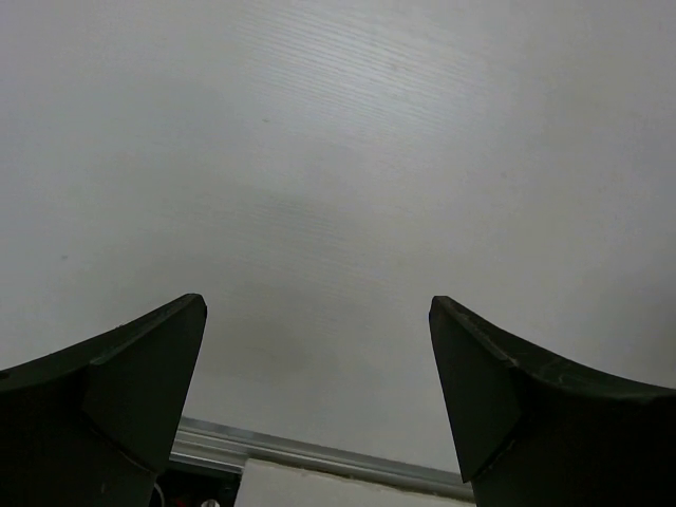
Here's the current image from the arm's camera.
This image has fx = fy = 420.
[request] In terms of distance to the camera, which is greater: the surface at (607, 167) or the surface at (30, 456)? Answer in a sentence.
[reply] Of the surface at (607, 167) and the surface at (30, 456), the more remote from the camera is the surface at (607, 167).
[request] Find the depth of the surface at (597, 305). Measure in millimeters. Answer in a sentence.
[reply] The depth of the surface at (597, 305) is 393 mm.
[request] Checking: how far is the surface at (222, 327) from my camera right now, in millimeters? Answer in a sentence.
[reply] The surface at (222, 327) is at a depth of 387 mm.
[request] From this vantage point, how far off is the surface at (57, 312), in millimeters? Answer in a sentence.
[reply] The range from the camera to the surface at (57, 312) is 380 mm.
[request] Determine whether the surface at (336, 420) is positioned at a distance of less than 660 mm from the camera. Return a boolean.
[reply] true
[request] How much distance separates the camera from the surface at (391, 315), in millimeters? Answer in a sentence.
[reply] The depth of the surface at (391, 315) is 389 mm.
